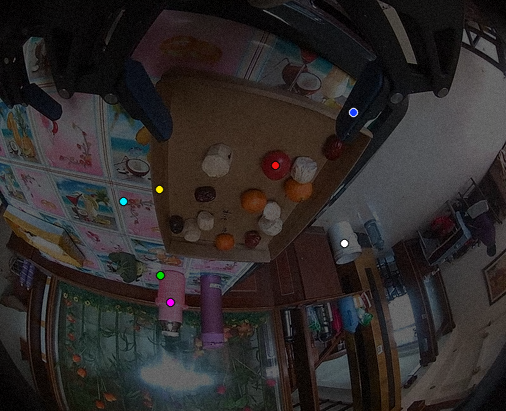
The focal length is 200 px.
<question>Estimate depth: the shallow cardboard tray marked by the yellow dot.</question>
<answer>The shallow cardboard tray marked by the yellow dot sits about 21.3 centimetres away.</answer>
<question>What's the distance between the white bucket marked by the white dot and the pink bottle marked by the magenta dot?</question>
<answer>I get 171.0 centimetres.</answer>
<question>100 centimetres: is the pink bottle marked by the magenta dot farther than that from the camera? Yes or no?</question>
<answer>No.</answer>
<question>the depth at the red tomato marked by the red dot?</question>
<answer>It's roughly 20.6 centimetres from the lens.</answer>
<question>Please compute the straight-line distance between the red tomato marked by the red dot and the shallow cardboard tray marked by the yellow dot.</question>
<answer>Best guess: 13.9 centimetres.</answer>
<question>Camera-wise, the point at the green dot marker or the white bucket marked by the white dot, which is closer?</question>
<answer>The point at the green dot marker sits closer.</answer>
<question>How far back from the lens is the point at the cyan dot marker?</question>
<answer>25.9 centimetres from the camera.</answer>
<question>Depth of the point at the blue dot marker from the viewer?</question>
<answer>The camera is 7.9 centimetres from the point at the blue dot marker.</answer>
